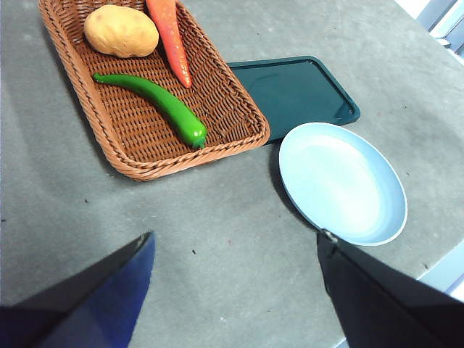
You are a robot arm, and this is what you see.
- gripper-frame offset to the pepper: Left 7.7 cm, then up 0.6 cm, then forward 27.9 cm.
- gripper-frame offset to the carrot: Left 8.8 cm, then up 8.8 cm, then forward 36.7 cm.
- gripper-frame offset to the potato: Left 14.4 cm, then up 9.5 cm, then forward 33.3 cm.
